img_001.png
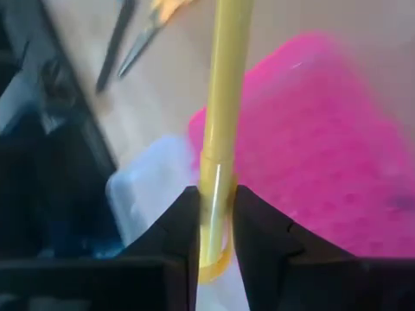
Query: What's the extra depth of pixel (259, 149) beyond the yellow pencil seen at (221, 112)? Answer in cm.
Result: The distance from the camera to pixel (259, 149) minus the distance to the yellow pencil seen at (221, 112) comes out to 14.7 centimeters.
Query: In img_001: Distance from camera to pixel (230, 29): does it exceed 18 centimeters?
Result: no
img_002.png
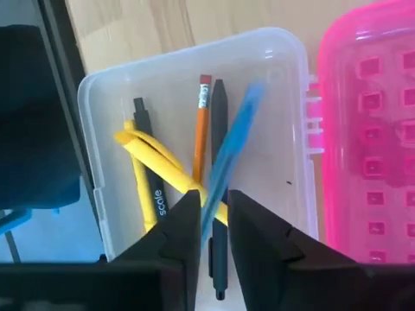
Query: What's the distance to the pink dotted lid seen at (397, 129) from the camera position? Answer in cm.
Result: The camera is separated from the pink dotted lid seen at (397, 129) by 14.2 centimeters.
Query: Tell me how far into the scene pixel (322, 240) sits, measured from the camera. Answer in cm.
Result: Relative to the camera, pixel (322, 240) sits at a depth of 16.5 centimeters.
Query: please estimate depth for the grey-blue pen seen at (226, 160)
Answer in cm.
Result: The range from the camera to the grey-blue pen seen at (226, 160) is 15.9 centimeters.
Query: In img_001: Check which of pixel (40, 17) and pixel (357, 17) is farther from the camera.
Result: Between pixel (40, 17) and pixel (357, 17), the greater distance from the camera belongs to pixel (40, 17).
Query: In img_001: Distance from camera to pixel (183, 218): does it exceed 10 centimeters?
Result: no
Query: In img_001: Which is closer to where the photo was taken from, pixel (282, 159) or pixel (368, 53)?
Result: Out of pixel (282, 159) and pixel (368, 53), closest to the camera is pixel (368, 53).
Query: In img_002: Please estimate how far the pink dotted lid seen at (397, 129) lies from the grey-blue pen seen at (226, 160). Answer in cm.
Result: The distance of the pink dotted lid seen at (397, 129) from the grey-blue pen seen at (226, 160) is about 8.5 centimeters.
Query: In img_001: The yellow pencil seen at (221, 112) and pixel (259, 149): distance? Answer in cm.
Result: The distance from the yellow pencil seen at (221, 112) to pixel (259, 149) is 15.2 centimeters.
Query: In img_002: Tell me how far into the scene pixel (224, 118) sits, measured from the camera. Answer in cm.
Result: Relative to the camera, pixel (224, 118) sits at a depth of 16.4 centimeters.
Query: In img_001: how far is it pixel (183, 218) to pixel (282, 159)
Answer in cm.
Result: Pixel (282, 159) lies at a distance from pixel (183, 218) of about 16.0 centimeters.
